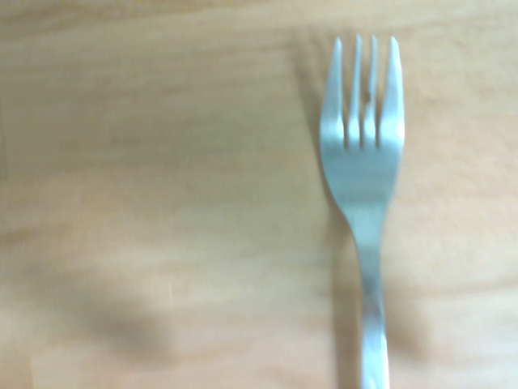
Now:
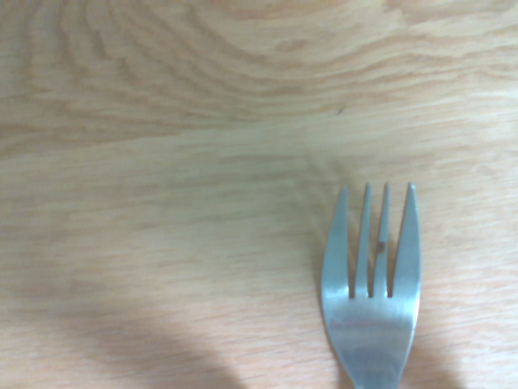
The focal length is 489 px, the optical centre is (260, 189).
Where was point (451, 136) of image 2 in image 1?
[428, 15]
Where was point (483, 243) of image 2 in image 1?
[455, 104]
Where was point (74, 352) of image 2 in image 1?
[112, 193]
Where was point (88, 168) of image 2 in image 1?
[126, 41]
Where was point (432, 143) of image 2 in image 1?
[413, 20]
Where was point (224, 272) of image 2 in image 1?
[238, 129]
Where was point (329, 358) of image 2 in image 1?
[325, 200]
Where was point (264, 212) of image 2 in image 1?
[272, 79]
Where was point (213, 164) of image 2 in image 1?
[230, 38]
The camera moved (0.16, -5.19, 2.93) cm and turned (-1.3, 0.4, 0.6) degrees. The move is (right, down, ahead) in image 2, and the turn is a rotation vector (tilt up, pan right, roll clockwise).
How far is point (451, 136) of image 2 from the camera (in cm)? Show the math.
Same point in image 1: (428, 15)
Lens distortion: small
Corrected for the turn = (428, 15) rotated by (1.3, -0.4, -0.6) degrees = (424, 1)
Shift in y = 1 - 136 = -135 px
Pixels from centre = 1 - 189 = -188 px
Depth = (focal length · move down - pixels from centre · move ahead) / shift = (489 · (-5.19) - (-188) · 2.93) / (-135) = (-2537.91 - (-550.84)) / (-135) = -1987.07 / (-135) = 14.7 cm
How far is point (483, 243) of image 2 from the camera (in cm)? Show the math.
Same point in image 1: (455, 104)
Lens distortion: small
Corrected for the turn = (455, 104) rotated by (1.3, -0.4, -0.6) degrees = (451, 91)
Shift in y = 91 - 243 = -152 px
Pixels from centre = 91 - 189 = -98 px
Depth = (focal length · move down - pixels from centre · move ahead) / shift = (489 · (-5.19) - (-98) · 2.93) / (-152) = (-2537.91 - (-287.14)) / (-152) = -2250.77 / (-152) = 14.8 cm
